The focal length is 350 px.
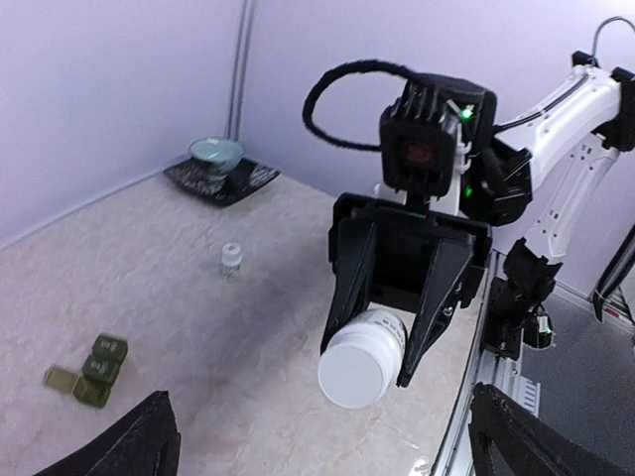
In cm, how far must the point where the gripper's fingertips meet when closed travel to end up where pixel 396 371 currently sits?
5.3

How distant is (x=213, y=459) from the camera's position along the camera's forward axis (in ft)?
0.96

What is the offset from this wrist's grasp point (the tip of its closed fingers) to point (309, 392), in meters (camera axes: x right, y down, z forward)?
(-0.012, 0.128, 0.288)

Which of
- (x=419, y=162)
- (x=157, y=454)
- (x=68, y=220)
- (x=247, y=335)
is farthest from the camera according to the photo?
(x=68, y=220)

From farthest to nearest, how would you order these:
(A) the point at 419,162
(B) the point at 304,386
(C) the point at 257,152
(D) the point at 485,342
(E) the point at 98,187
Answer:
(C) the point at 257,152, (E) the point at 98,187, (D) the point at 485,342, (B) the point at 304,386, (A) the point at 419,162

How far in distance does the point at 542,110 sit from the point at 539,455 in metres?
0.36

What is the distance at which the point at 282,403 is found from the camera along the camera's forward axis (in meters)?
0.36

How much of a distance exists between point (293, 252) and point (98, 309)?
32.3cm

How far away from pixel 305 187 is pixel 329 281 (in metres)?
0.30

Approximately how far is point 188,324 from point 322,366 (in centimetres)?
35.0

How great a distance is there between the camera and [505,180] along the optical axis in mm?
277

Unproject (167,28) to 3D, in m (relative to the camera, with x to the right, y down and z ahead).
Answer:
(-0.312, -0.433, 0.586)

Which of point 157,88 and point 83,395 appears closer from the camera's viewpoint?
point 83,395

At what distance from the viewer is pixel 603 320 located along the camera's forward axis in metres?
0.58

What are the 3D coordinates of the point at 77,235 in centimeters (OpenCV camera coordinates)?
(-41.6, -0.5, 50.8)

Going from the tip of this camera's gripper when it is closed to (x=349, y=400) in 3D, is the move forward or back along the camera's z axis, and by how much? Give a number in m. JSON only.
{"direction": "forward", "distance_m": 0.031}

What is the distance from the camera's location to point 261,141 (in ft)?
2.99

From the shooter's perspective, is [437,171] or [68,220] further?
[68,220]

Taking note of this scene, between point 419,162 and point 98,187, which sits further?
point 98,187

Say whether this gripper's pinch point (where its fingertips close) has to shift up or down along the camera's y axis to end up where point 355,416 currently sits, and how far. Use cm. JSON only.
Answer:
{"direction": "down", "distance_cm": 15.4}

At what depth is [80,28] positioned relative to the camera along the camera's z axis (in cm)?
42.5

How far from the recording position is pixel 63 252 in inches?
18.45

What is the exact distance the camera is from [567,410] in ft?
1.28

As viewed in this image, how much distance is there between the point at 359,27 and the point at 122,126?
53.6 cm

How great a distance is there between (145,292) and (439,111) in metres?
0.45

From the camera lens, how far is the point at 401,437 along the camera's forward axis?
0.35 m

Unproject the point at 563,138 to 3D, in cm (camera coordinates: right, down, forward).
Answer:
(25.2, -10.3, 29.1)
